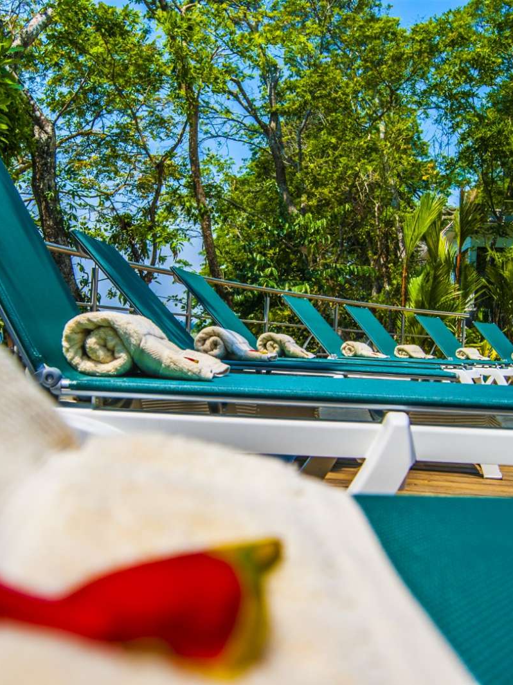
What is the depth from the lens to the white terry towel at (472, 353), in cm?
664.8
